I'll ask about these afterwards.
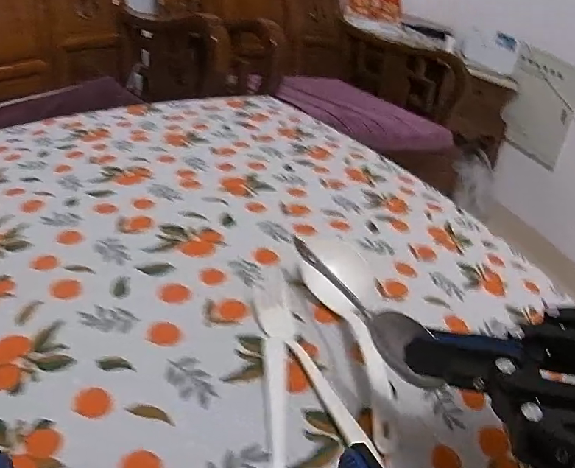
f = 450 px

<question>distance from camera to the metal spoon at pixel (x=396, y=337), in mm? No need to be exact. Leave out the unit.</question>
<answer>203</answer>
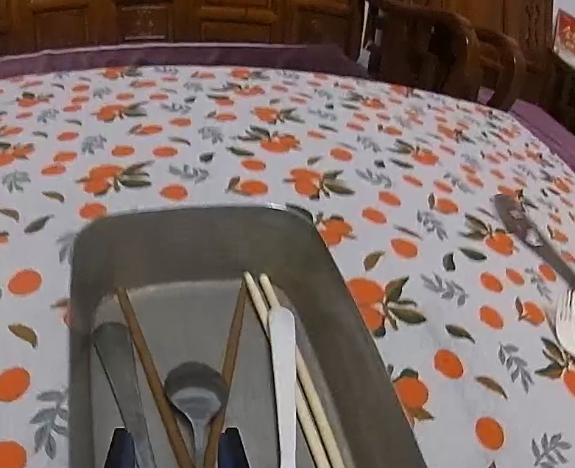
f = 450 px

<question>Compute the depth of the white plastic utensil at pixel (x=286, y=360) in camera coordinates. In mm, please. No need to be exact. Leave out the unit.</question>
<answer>220</answer>
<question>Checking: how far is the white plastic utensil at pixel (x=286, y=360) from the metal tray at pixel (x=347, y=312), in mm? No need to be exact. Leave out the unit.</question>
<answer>42</answer>
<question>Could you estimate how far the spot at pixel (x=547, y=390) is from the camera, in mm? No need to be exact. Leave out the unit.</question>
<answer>254</answer>
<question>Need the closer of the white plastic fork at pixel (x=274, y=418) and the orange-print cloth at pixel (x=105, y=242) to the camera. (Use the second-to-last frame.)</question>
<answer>white plastic fork</answer>
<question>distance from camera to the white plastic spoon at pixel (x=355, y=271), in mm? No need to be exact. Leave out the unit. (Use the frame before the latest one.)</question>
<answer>339</answer>
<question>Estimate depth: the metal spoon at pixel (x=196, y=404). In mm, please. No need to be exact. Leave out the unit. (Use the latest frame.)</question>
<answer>191</answer>
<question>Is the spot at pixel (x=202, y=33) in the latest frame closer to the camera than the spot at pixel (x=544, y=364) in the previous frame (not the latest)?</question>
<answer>no</answer>
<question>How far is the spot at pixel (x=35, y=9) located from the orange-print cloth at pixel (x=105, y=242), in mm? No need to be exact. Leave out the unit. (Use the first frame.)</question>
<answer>1048</answer>
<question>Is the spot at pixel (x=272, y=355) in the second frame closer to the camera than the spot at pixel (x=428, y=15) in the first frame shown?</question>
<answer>yes</answer>
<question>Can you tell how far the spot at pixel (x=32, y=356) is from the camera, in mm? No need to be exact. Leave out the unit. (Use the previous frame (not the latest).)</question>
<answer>231</answer>
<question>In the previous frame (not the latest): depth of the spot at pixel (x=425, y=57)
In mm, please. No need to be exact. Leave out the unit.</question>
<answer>1323</answer>
